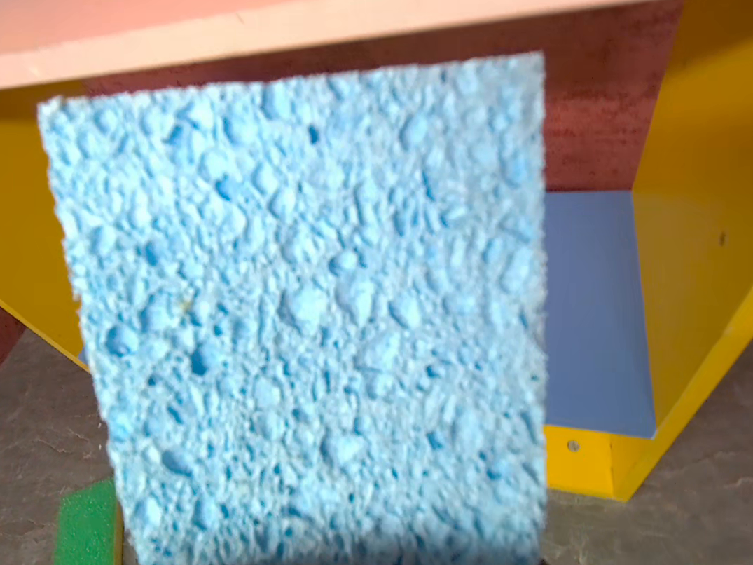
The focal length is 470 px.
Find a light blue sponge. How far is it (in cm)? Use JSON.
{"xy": [303, 229], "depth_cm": 7.2}
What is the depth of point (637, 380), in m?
0.31
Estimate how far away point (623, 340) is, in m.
0.33
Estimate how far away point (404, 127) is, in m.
0.07
